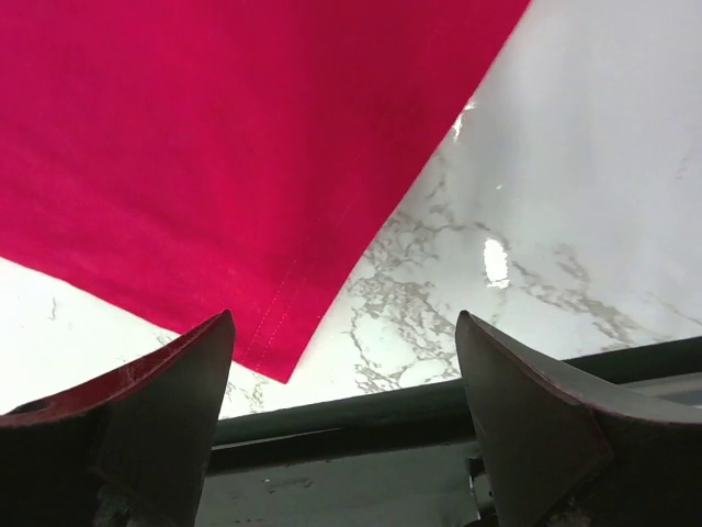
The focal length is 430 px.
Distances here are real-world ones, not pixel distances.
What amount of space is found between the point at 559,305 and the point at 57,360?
0.235 meters

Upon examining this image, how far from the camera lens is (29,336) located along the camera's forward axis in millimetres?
206

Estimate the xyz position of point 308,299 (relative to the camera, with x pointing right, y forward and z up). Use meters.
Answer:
(-0.017, 0.179, -0.014)

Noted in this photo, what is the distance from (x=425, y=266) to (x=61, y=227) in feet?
0.480

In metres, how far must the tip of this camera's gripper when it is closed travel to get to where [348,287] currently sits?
0.029

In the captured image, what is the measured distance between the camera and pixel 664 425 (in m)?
0.053

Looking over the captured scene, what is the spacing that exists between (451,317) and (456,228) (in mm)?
39

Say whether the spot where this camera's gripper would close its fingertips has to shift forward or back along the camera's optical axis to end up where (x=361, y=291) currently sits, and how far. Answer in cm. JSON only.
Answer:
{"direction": "forward", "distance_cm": 2.7}

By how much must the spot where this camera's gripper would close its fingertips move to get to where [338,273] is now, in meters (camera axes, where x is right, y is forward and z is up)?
(-0.002, 0.024, 0.017)

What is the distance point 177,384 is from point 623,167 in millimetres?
154

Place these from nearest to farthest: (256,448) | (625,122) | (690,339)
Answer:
(625,122) → (690,339) → (256,448)

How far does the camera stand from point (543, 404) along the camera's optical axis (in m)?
0.083

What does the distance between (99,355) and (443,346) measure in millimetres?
164

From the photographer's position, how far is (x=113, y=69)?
0.145m

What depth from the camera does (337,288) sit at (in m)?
0.176

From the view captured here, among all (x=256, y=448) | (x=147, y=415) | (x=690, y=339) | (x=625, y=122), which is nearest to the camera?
(x=147, y=415)

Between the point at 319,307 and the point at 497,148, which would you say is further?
the point at 319,307

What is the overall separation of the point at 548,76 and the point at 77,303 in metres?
0.212

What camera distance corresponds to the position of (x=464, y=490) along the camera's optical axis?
0.706 ft

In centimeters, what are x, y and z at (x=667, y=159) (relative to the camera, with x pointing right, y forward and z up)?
(10.7, 14.2, 3.5)

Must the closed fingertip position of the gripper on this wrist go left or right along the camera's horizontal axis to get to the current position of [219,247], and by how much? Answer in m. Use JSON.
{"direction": "left", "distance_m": 0.050}

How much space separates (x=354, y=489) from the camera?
0.734 ft

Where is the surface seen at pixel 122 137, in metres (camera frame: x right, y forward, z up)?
(-0.082, 0.154, 0.046)

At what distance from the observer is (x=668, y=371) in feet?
0.584

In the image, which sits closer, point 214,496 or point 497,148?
point 497,148

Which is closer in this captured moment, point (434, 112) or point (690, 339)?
point (434, 112)

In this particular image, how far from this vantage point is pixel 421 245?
164mm
